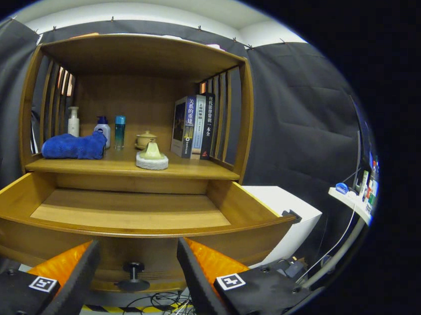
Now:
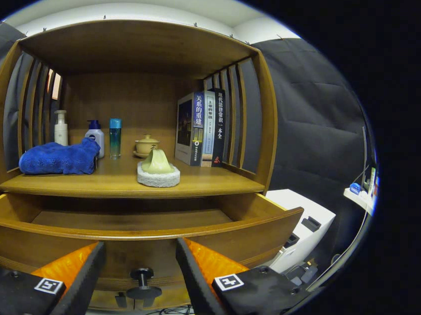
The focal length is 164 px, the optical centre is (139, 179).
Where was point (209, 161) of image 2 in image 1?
[198, 154]
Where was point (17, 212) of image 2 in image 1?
[37, 188]
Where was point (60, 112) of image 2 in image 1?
[74, 108]
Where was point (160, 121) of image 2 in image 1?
[159, 119]
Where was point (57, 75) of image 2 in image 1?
[71, 75]
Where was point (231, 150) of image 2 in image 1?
[216, 146]
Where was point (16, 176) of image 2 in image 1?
[39, 159]
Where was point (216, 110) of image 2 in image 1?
[206, 112]
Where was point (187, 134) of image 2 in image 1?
[180, 131]
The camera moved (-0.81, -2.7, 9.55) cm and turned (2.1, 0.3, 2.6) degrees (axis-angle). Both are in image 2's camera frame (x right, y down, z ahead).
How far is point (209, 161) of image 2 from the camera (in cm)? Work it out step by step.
In image 1: (198, 154)
Lens distortion: too large to triangulate
Estimated depth ~ 44.5 cm
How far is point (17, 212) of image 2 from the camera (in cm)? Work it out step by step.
In image 1: (37, 188)
Lens distortion: too large to triangulate
Estimated depth ~ 27.2 cm
